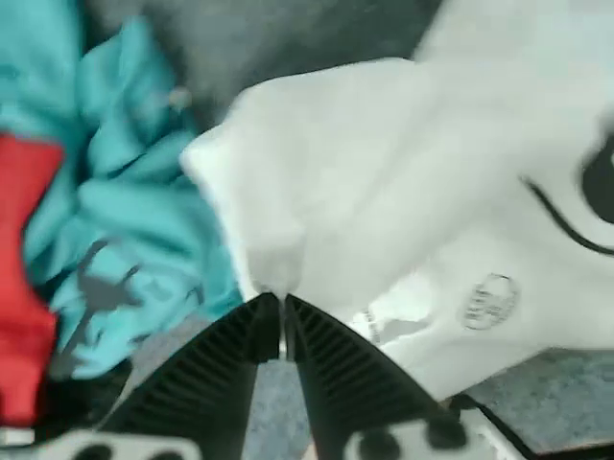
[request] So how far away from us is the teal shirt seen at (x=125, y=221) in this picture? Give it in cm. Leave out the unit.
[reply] 16.6
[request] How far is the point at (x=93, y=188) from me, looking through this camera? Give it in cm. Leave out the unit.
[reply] 16.4
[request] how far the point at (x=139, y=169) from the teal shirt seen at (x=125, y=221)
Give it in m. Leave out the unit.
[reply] 0.021
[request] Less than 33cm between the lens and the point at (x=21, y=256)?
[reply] Yes
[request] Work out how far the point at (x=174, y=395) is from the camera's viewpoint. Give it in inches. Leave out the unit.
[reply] 3.5
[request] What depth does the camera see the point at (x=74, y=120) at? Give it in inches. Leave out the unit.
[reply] 6.9
